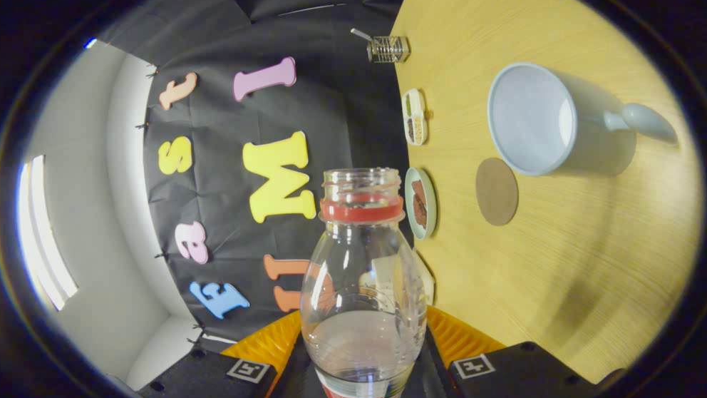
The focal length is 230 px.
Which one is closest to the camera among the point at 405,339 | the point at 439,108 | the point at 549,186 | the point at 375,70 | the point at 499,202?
the point at 405,339

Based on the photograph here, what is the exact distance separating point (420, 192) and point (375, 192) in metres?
0.48

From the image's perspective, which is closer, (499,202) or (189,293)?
(499,202)

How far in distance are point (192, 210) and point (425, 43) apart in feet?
3.50

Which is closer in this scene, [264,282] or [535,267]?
[535,267]

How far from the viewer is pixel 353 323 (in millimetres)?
82

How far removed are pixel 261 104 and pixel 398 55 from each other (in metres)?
0.55

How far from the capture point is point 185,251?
0.85 meters

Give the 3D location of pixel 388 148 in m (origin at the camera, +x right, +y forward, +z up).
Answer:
(0.119, 0.775, 0.204)

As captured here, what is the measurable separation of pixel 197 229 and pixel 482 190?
3.440 ft

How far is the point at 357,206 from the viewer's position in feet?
0.29

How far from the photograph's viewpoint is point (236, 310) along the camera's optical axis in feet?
2.85

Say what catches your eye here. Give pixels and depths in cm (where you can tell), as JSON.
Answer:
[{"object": "small dish", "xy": [421, 202]}, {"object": "table", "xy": [582, 264]}, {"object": "cup", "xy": [539, 121]}, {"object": "bottle", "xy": [363, 292], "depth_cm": 8.4}, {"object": "divided tray", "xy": [415, 116], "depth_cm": 46.4}, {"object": "coaster", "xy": [496, 191], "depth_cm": 26.0}]

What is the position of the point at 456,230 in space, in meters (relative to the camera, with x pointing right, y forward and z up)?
(0.195, 0.401, -0.068)

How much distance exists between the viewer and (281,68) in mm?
723

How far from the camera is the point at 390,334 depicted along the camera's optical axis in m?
0.08

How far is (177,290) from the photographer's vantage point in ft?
2.84

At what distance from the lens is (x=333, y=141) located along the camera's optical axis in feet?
2.54
